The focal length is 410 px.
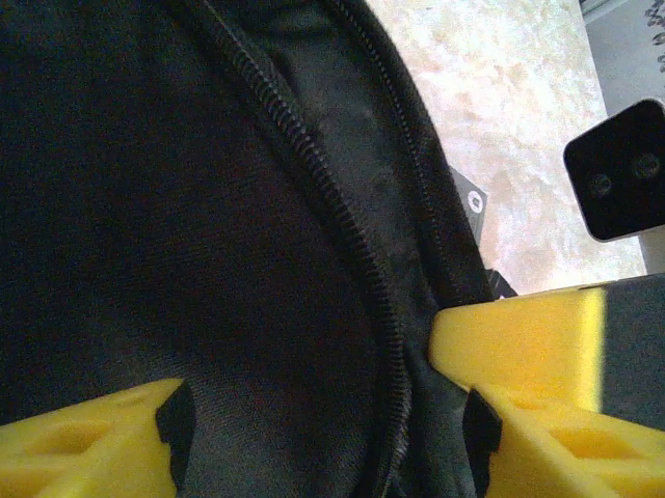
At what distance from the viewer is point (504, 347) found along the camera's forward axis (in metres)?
0.10

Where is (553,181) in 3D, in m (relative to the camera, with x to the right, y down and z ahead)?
(0.211, -0.066, 0.375)

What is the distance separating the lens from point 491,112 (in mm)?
336

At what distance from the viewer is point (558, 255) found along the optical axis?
359mm

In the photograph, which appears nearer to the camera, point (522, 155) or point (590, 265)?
point (522, 155)

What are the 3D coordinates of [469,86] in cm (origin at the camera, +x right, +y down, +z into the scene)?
(11.4, -13.2, 32.4)

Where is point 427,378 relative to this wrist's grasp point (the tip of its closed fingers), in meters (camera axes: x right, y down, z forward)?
(0.029, 0.003, 0.027)

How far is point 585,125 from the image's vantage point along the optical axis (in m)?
0.44

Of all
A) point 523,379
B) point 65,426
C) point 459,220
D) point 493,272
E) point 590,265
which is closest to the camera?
point 65,426

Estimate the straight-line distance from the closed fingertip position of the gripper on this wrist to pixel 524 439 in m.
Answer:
0.04

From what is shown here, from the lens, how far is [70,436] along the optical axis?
2.82 inches

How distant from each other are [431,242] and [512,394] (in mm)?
44

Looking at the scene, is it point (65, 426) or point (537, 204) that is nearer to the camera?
point (65, 426)

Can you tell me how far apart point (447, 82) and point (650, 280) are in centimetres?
25.4

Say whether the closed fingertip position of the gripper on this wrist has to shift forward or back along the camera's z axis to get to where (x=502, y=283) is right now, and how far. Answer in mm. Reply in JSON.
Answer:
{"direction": "forward", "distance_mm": 189}

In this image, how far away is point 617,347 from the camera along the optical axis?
0.09 meters

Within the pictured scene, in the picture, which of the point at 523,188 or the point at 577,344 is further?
the point at 523,188

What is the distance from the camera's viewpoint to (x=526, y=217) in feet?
1.11

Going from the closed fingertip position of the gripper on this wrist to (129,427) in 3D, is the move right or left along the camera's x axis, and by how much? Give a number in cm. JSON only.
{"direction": "left", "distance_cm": 3.4}

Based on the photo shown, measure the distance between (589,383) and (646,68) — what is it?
0.60 m

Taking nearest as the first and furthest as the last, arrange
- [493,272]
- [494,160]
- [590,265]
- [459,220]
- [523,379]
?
[523,379]
[459,220]
[493,272]
[494,160]
[590,265]

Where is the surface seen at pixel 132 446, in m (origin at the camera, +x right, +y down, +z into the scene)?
(-0.032, 0.032, 0.067)

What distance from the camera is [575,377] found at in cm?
8.6

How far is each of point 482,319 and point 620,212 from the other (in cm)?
8.9

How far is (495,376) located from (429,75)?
0.851ft

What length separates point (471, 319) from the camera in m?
0.10
